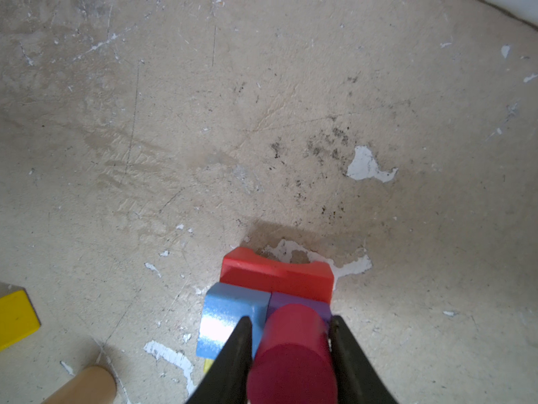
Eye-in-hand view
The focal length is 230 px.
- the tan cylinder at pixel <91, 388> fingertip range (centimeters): 14.5
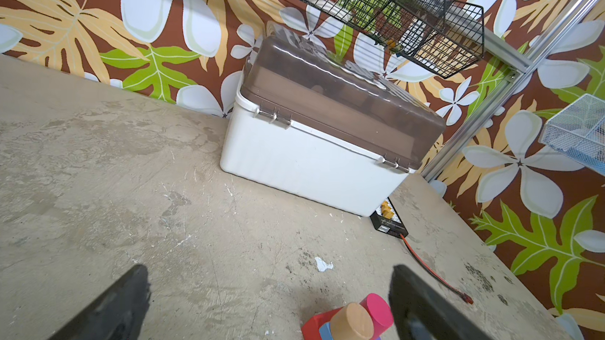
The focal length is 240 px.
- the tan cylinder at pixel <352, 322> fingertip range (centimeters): 18.2
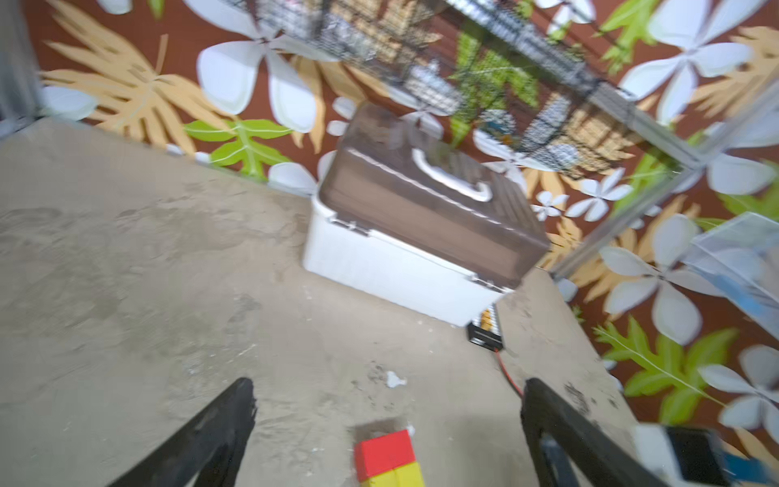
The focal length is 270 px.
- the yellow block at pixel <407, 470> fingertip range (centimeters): 27.1
